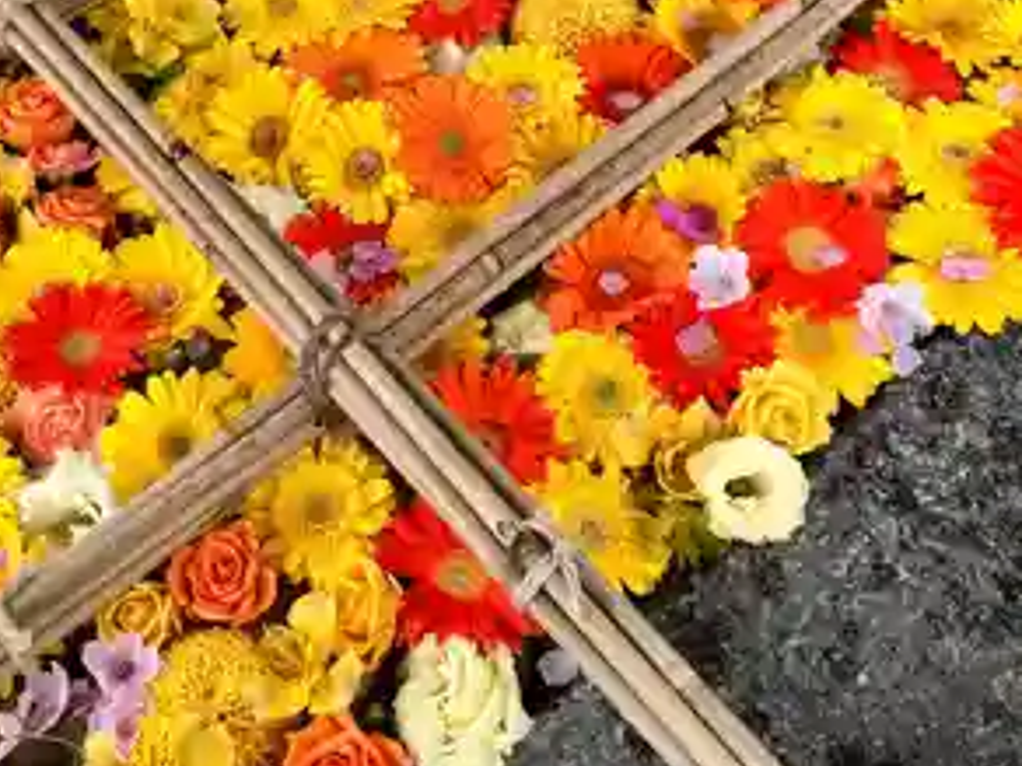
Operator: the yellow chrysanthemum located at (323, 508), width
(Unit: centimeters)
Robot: 6.5 centimeters.
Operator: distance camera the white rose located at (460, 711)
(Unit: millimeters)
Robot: 1136 millimeters.
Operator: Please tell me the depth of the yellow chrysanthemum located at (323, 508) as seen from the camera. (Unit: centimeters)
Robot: 120.7 centimeters.
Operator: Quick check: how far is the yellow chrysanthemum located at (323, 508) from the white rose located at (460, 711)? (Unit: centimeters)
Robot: 11.8 centimeters.
